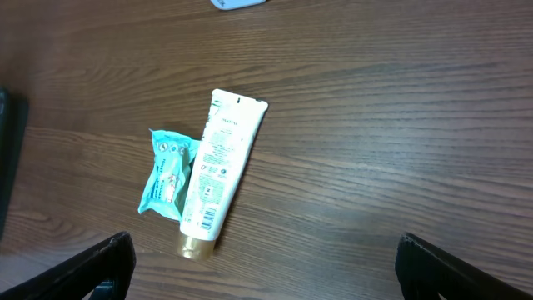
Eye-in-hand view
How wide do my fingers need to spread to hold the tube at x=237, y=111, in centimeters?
~5.9 centimeters

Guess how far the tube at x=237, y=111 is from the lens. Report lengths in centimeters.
~35.3 centimeters

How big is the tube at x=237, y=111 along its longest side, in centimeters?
~21.3 centimeters

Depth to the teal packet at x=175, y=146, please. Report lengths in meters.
~0.374 meters

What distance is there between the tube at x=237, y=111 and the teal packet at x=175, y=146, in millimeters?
~102 millimeters

